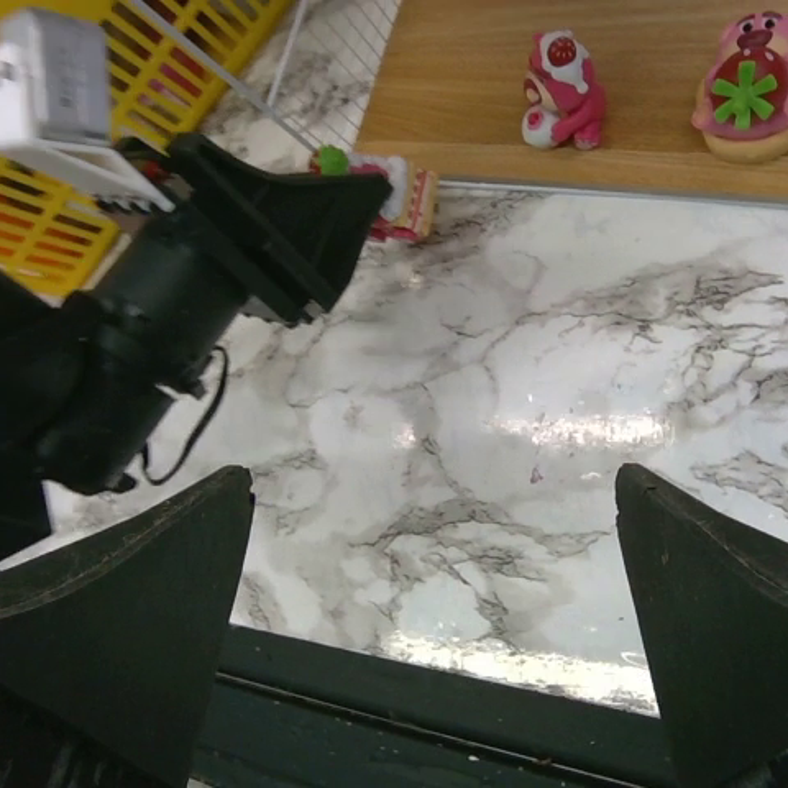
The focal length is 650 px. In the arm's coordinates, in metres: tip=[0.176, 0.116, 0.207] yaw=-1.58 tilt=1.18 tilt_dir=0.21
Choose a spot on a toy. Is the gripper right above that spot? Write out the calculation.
Toy: pixel (563, 91)
Going straight down, the gripper lands at: (639, 522)
Offset right in the image ≈ -0.004 m
Offset up in the image ≈ 0.206 m
Image right, in the arm's axes = (cos(yaw), sin(yaw)) = (cos(-1.58), sin(-1.58)) = (-0.009, -1.000)
Image up, in the arm's axes = (-sin(yaw), cos(yaw)) = (1.000, -0.009)
Move = offset right × image right + offset up × image up = -0.004 × (-0.009, -1.000) + 0.206 × (1.000, -0.009) = (0.206, 0.002) m
Target = tip + move = (0.176, 0.116) + (0.206, 0.002) = (0.382, 0.118) m
Length of the move = √(0.206² + 0.002²) = 0.206 m
Lined up (within 0.02 m)? 0.206 ≥ 0.02, so no
